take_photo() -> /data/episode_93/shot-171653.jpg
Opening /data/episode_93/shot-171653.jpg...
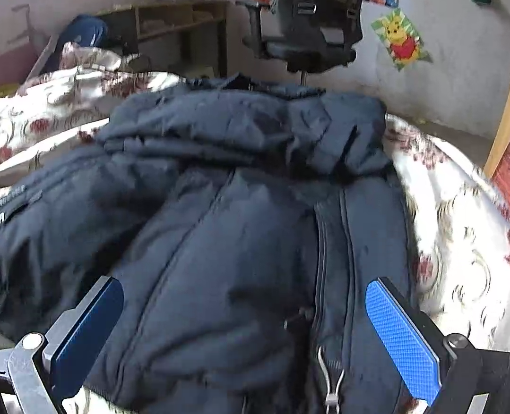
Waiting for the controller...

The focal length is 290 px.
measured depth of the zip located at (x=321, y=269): 27.0 centimeters
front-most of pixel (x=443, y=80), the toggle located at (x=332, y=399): The toggle located at (x=332, y=399)
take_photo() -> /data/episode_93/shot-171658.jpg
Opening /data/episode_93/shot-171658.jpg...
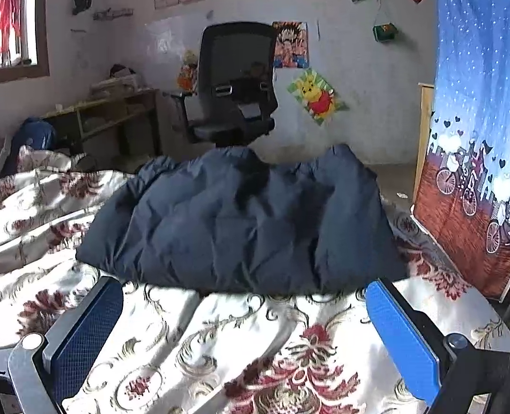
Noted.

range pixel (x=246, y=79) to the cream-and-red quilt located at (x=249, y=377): 130.6 centimeters
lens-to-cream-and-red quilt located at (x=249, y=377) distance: 30.6 centimeters
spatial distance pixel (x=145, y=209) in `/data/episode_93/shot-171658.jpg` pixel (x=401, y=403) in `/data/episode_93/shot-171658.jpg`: 47.5 centimeters
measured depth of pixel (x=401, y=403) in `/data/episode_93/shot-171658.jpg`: 23.0 centimeters
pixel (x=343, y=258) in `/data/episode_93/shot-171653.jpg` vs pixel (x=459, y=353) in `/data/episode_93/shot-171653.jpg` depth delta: 22.4 centimeters
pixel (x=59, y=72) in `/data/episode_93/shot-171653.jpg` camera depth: 65.8 centimeters
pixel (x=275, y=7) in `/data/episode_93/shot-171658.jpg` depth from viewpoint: 175.3 centimeters
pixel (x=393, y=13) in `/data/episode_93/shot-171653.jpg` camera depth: 144.4 centimeters
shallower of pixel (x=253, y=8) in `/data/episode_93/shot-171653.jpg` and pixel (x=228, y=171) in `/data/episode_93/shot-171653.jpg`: Pixel (x=228, y=171) in `/data/episode_93/shot-171653.jpg`
